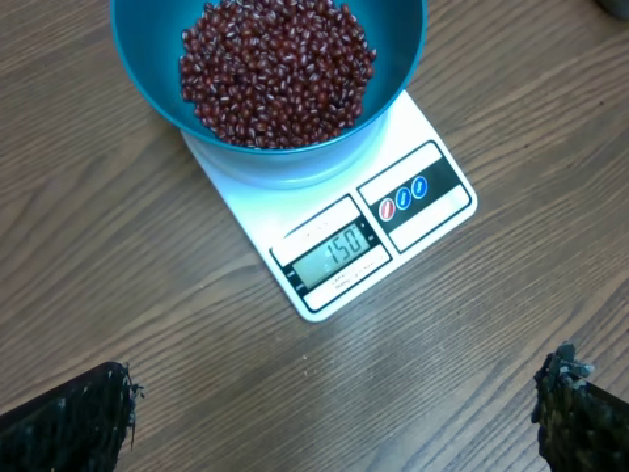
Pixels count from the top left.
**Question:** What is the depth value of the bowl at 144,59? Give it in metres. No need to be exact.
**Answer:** approx. 0.24 m

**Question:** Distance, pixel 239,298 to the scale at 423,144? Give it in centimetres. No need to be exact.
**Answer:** approx. 17 cm

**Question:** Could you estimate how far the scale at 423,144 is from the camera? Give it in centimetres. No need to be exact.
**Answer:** approx. 30 cm

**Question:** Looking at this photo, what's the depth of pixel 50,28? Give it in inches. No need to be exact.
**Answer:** approx. 13 in

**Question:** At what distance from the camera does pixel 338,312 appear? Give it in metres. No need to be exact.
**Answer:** approx. 0.30 m

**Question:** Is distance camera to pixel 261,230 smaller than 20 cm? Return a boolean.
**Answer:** false

